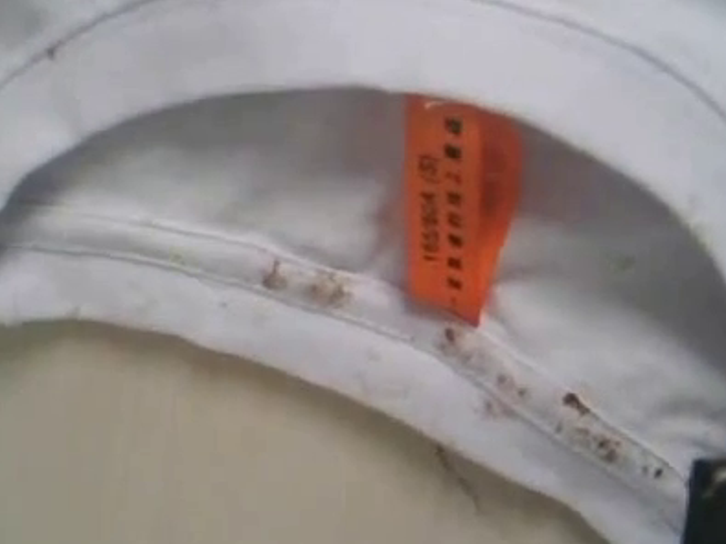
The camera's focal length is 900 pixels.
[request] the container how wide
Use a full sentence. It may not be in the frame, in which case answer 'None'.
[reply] None
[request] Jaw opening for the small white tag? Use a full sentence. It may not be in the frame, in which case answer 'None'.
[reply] None
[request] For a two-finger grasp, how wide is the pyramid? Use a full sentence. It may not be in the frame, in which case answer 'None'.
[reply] None
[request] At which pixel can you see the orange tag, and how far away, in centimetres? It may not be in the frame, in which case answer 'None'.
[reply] <462, 206>, 16 centimeters
